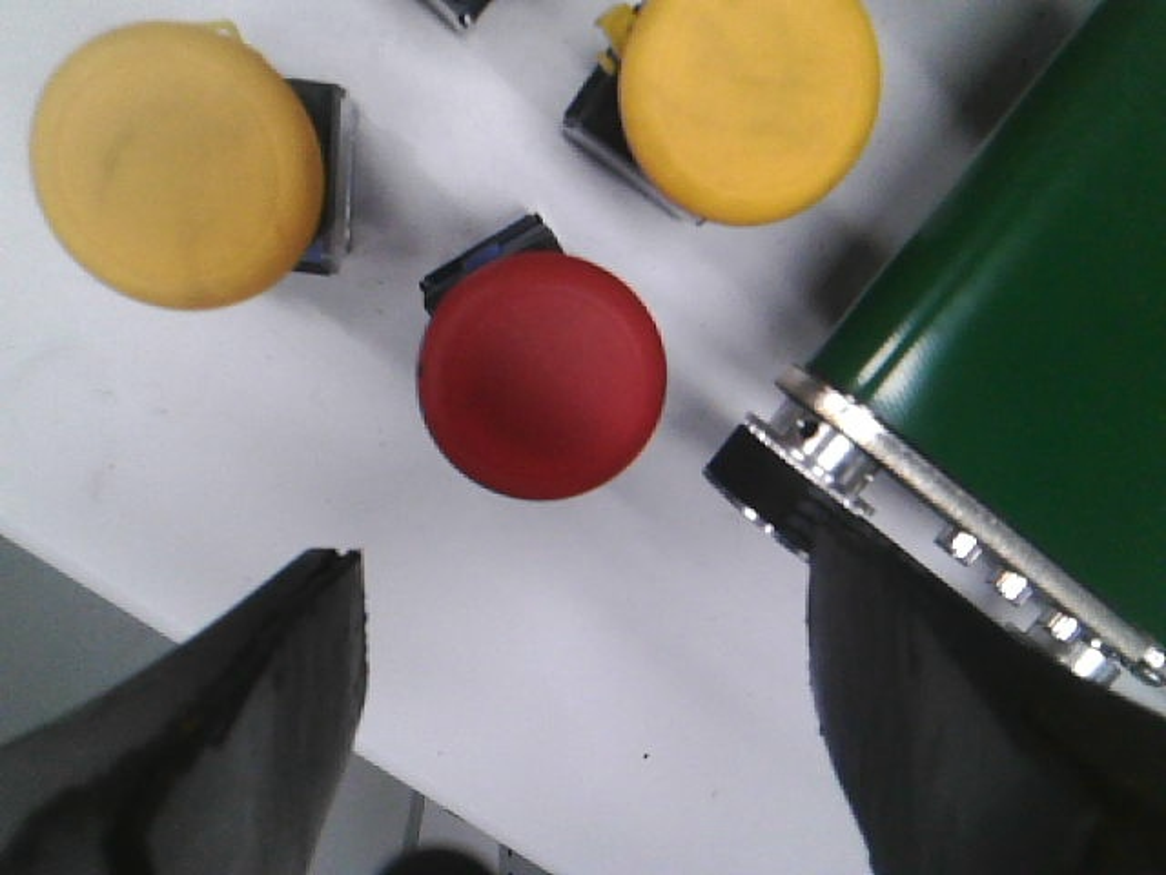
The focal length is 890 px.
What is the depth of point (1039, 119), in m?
0.146
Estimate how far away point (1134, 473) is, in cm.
15.5
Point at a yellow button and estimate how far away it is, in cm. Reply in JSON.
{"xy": [179, 164], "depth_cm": 12.2}
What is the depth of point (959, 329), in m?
0.146
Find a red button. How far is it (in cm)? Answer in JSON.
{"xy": [540, 372], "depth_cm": 13.4}
